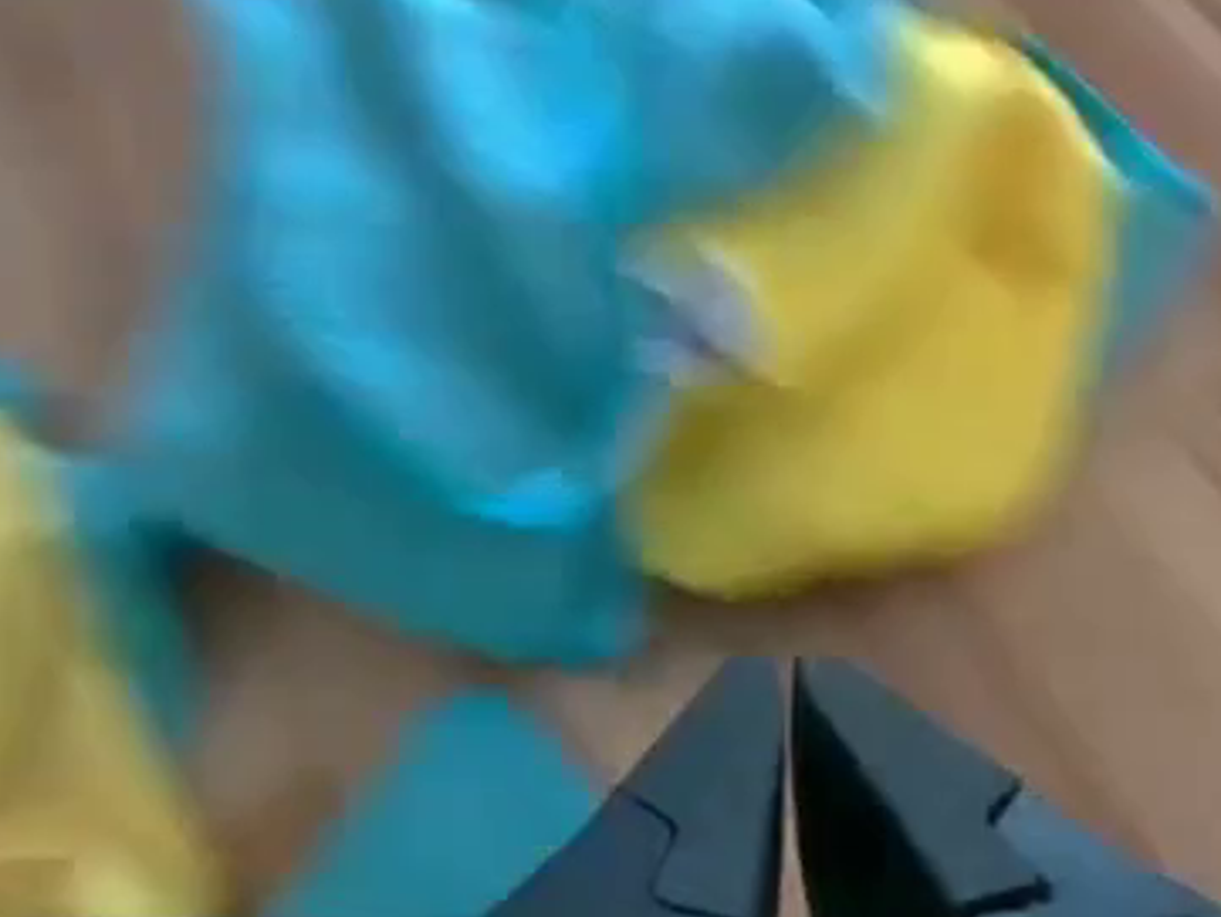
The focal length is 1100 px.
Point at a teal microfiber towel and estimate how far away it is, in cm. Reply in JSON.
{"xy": [539, 69], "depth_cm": 21.8}
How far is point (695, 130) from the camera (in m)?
0.206
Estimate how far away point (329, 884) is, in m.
0.240
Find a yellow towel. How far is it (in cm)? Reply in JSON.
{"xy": [854, 461], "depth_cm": 21.1}
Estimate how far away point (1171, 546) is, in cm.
21.9
